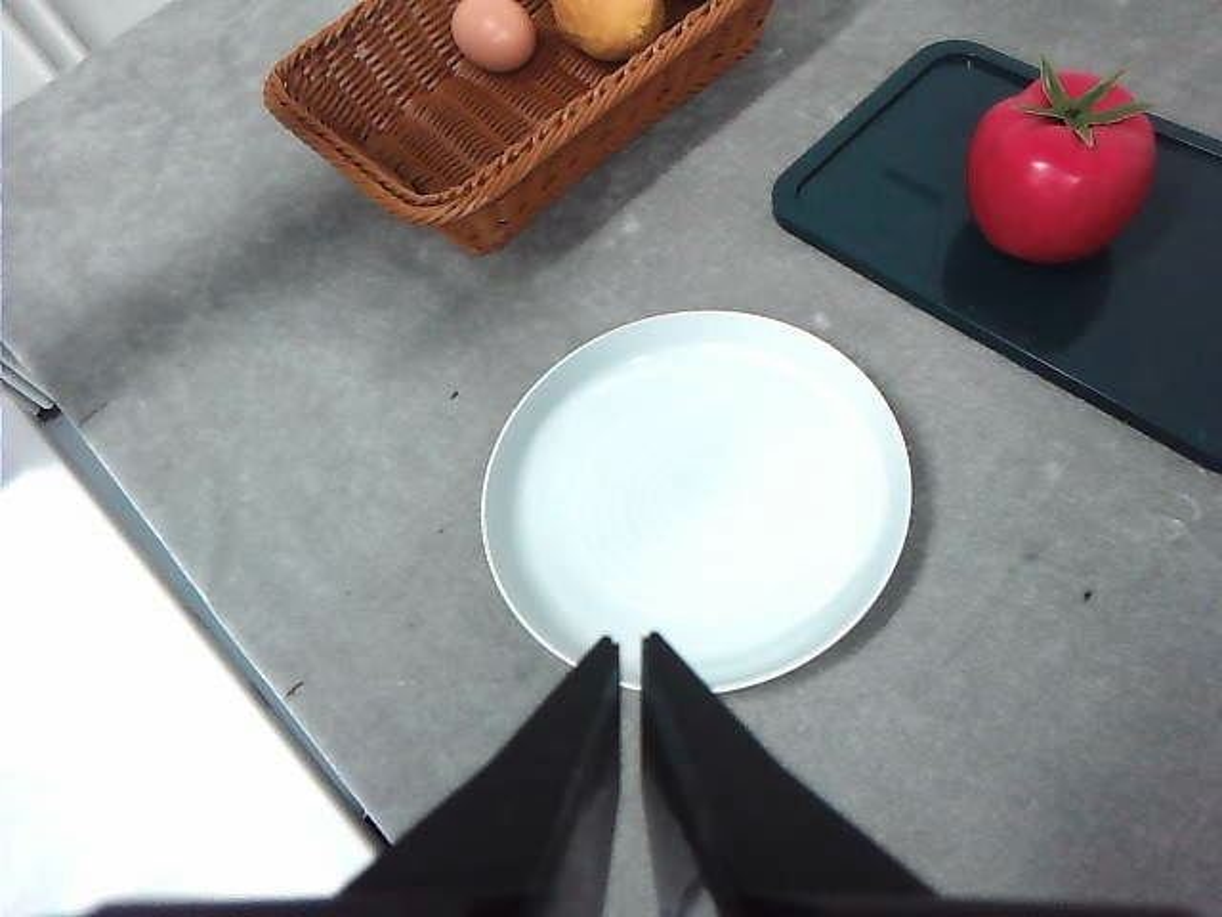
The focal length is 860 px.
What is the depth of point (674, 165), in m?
0.50
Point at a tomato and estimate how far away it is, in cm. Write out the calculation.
Location: (1062, 151)
Endpoints: (1042, 260), (1078, 73)
Span in pixels = sqrt((1078 - 1042)^2 + (260 - 73)^2) = 190 px
Real span: about 8.2 cm
Depth = focal length * real span / span in pixels = 860 * 8.2 / 190 = 37.1 cm
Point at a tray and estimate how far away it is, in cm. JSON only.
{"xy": [1117, 325], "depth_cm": 38.6}
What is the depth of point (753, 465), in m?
0.39
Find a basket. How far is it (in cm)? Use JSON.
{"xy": [464, 151], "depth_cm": 53.0}
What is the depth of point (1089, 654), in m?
0.33
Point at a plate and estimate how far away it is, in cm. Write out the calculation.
Location: (697, 482)
Endpoints: (484, 501), (909, 501)
Span in pixels = 909 - 484 = 425 px
Real span: about 18.4 cm
Depth = focal length * real span / span in pixels = 860 * 18.4 / 425 = 37.2 cm
